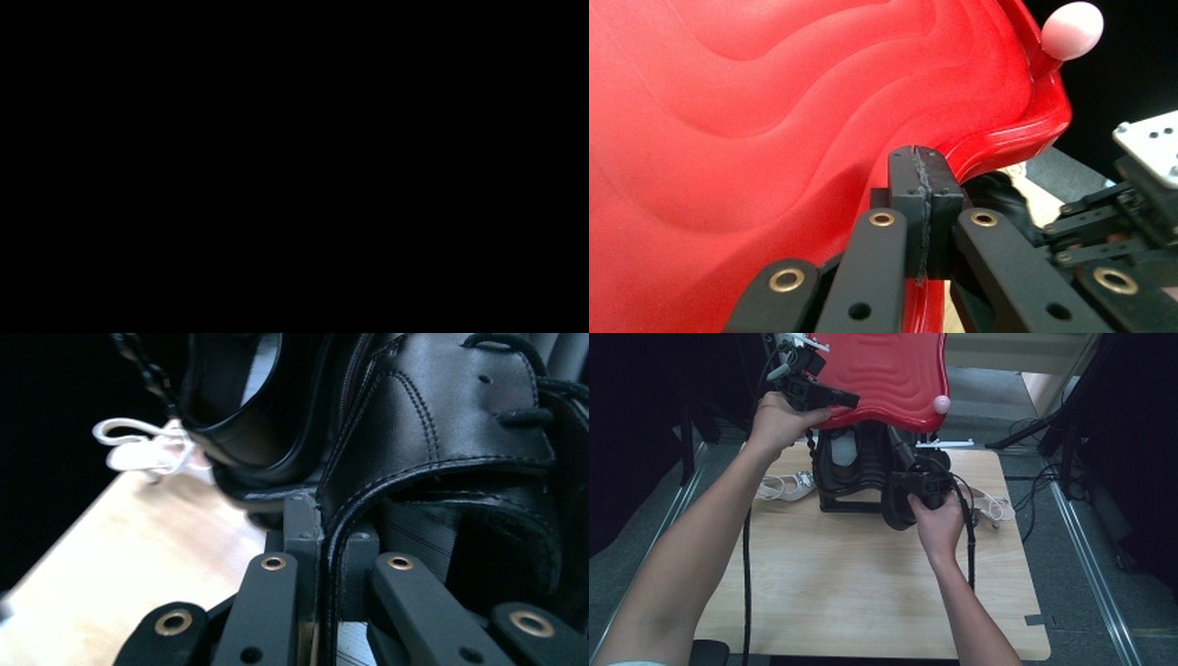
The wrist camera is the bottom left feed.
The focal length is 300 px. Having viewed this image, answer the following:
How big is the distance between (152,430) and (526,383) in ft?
1.356

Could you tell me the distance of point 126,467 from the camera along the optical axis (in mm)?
408

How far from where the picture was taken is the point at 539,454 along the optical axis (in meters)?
0.083

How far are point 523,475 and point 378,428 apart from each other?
0.043 m

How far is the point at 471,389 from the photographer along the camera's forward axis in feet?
0.305

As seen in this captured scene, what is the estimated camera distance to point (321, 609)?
0.287 ft

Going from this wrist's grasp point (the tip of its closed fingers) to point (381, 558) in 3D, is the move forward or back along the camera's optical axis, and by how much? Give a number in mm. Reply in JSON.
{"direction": "back", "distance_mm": 33}

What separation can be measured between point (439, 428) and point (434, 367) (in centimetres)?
2.8

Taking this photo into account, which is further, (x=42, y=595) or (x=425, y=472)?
(x=42, y=595)

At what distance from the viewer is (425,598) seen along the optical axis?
2.52 inches

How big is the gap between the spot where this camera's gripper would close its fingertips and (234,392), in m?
0.166

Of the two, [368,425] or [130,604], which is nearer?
[368,425]

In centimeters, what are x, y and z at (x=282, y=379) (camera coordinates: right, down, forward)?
(-0.7, -7.2, 18.0)

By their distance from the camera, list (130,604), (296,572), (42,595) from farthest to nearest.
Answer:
(42,595) → (130,604) → (296,572)

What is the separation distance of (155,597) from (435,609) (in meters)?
0.363

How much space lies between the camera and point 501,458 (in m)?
0.081

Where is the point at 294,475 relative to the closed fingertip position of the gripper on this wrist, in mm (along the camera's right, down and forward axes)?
(-9, -25, 126)

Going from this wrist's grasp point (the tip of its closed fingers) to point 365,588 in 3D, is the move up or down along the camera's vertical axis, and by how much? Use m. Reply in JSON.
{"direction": "down", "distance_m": 0.019}

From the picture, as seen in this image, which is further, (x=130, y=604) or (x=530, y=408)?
(x=130, y=604)

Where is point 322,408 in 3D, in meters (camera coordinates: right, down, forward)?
(0.022, -0.068, 0.227)

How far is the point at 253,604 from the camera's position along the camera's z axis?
0.062 metres

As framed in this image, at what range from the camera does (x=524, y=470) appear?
8.3 centimetres

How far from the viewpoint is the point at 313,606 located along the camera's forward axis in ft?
0.286

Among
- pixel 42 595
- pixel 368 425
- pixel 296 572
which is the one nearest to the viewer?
pixel 296 572

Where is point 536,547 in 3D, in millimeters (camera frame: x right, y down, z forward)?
(74, 15, 92)

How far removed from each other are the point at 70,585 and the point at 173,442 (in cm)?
23.8
